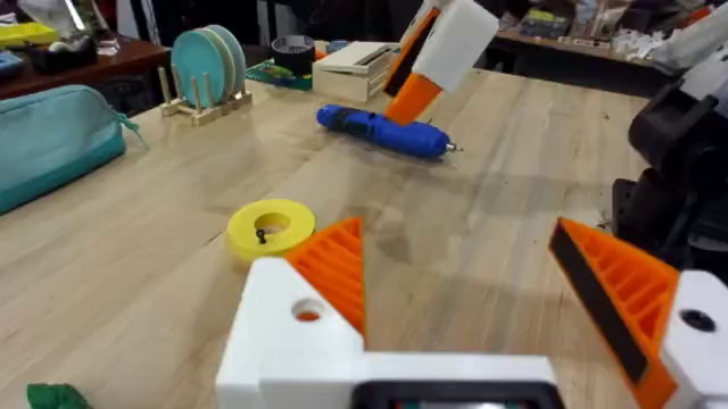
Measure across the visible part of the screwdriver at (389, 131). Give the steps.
True span ≈ 21.7 cm
Endpoints: (318, 114), (458, 149)
Span in the image = √((458 - 318)² + (149 - 114)²) = 144 px
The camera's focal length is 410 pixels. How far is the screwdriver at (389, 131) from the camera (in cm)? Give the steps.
Distance from the camera = focal length × true span / span in the image = 410 × 21.7 / 144 = 61.8 cm
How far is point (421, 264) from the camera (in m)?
0.41
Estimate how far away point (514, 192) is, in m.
0.53
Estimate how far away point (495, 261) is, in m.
0.42
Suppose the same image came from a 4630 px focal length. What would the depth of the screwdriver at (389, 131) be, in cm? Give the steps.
Distance from the camera = focal length × true span / span in the image = 4630 × 21.7 / 144 = 697.7 cm
